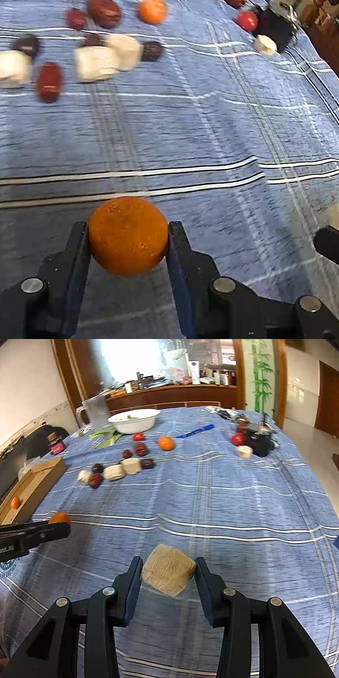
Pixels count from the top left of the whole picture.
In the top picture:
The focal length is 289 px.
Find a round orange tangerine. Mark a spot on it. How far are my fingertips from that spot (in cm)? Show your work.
Where the fingertips would meet: pixel (128, 229), depth ≈ 13.1 cm
Round orange tangerine: pixel (128, 235), depth ≈ 10.5 cm
Forward = object depth - fingertip depth = 10.5 - 13.1 = -2.6 cm
Right of the fingertips ≈ 0.0 cm
Down from the fingertips ≈ -0.4 cm
Distance = sqrt(forward^2 + right^2 + down^2) = sqrt((-2.6)^2 + 0.0^2 + (-0.4)^2) = 2.6 cm
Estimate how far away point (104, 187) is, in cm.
17.6
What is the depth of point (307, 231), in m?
0.195
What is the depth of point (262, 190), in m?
0.206
